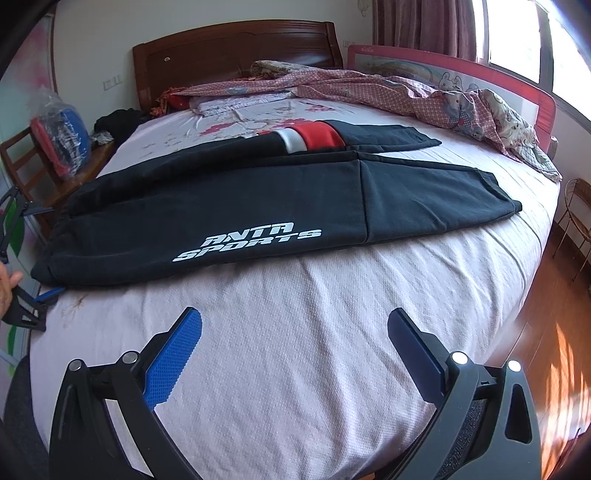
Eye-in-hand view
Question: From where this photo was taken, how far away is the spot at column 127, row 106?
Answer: ~1149 millimetres

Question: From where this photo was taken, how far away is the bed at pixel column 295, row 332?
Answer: ~167 millimetres

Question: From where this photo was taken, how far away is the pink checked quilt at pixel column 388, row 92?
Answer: ~661 millimetres

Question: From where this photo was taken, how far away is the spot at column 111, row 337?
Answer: ~153 millimetres

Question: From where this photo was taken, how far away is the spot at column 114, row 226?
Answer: ~255 millimetres

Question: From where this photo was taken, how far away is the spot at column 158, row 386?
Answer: ~63 millimetres

